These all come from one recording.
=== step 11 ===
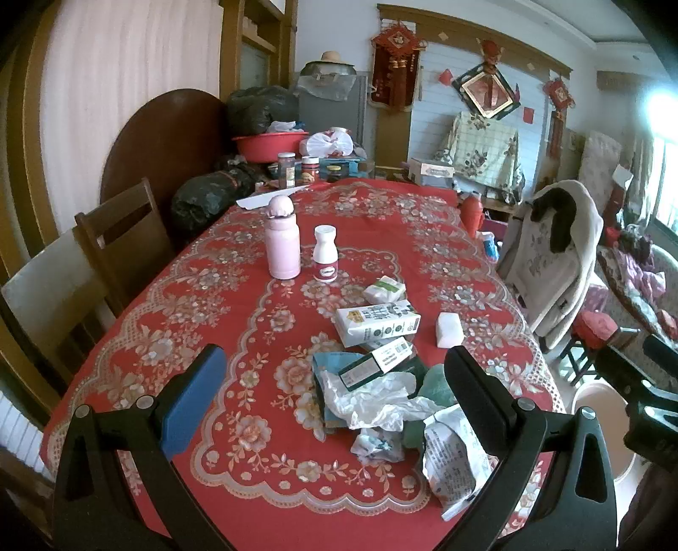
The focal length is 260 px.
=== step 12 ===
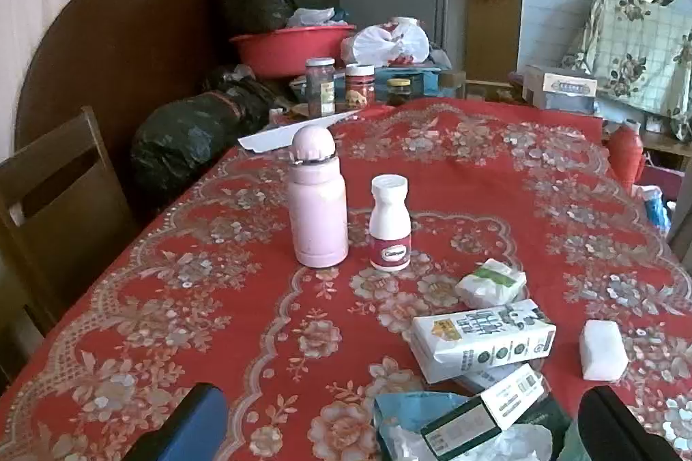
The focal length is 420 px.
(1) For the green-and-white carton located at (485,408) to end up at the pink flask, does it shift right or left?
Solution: left
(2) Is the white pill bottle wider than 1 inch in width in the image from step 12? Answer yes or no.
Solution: yes
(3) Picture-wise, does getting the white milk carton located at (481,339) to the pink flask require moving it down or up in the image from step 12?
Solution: up
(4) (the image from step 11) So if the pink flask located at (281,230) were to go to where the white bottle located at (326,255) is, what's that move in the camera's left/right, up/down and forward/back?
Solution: 3.2 inches to the right, then 1.8 inches down, then 1.0 inches forward
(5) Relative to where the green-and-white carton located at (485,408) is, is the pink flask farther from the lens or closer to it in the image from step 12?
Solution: farther
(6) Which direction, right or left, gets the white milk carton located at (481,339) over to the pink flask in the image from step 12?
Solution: left
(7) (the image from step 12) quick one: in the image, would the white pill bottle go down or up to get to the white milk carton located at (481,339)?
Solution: down
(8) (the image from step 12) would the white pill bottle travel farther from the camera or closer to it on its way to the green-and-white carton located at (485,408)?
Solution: closer
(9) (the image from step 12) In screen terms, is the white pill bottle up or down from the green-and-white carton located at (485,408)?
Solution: up
